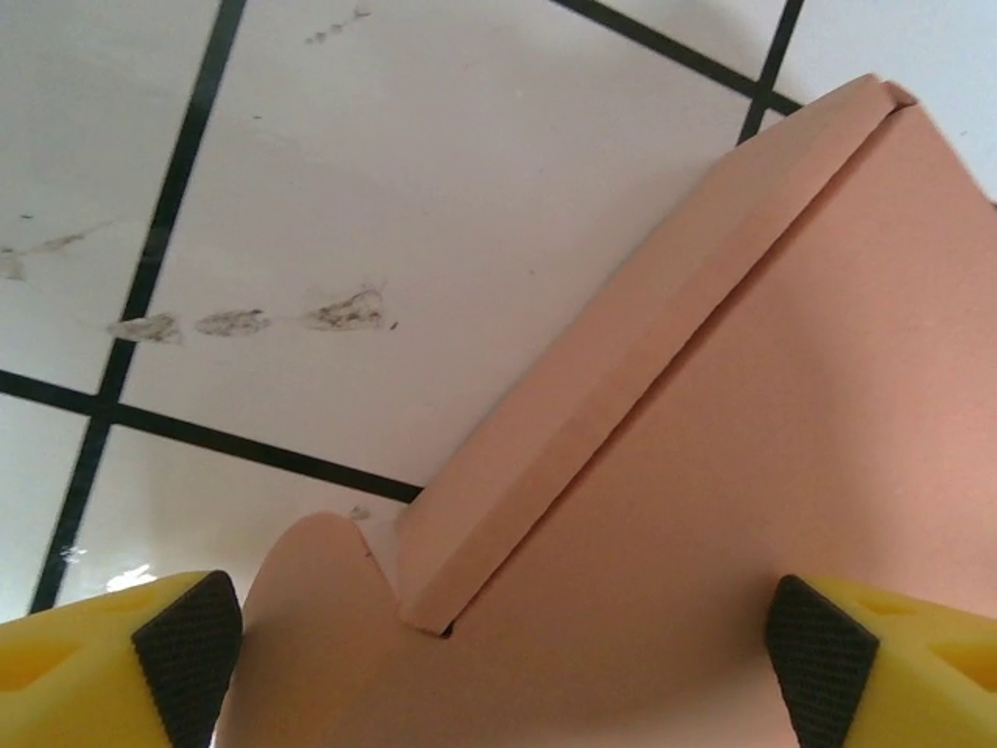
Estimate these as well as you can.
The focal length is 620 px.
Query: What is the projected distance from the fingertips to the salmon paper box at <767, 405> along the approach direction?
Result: Still 1.0 centimeters.
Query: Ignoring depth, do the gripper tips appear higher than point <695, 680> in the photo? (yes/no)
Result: Yes.
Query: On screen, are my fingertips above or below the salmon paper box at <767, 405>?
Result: In the picture, the fingertips are below the salmon paper box at <767, 405>.
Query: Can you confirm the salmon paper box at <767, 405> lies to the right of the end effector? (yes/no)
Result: yes
